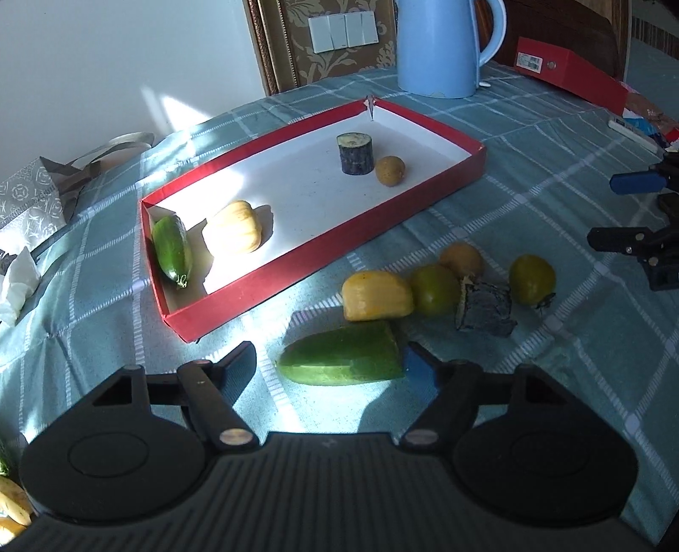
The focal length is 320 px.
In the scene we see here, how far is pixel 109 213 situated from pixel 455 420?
1.486 feet

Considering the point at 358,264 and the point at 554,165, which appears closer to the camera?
the point at 358,264

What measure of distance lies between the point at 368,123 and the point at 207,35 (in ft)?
1.52

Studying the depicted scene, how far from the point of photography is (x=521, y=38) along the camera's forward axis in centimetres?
50.7

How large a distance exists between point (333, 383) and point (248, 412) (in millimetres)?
57

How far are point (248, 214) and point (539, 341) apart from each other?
238 millimetres

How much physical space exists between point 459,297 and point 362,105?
12.25 inches

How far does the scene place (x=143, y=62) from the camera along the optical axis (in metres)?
0.49

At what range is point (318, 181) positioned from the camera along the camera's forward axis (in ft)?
1.02

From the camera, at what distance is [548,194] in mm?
266

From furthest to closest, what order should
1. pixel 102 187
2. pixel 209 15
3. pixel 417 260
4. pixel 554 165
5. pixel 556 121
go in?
pixel 209 15 → pixel 102 187 → pixel 556 121 → pixel 554 165 → pixel 417 260

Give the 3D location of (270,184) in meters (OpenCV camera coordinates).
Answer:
(-0.062, -0.088, 0.318)

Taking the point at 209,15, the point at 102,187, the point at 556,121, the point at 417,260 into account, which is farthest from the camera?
the point at 209,15

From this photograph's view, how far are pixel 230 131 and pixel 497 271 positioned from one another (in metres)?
0.43

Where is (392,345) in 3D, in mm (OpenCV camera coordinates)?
(33, 39, 159)

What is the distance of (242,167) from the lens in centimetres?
33.9

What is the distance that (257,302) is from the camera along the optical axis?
219 millimetres

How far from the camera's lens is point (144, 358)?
0.20 m

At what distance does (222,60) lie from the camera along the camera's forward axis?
571mm

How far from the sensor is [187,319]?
7.45 inches

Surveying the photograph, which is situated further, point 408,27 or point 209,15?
point 209,15

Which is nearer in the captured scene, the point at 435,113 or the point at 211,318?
the point at 211,318

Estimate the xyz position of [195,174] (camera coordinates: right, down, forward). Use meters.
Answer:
(-0.148, -0.105, 0.318)
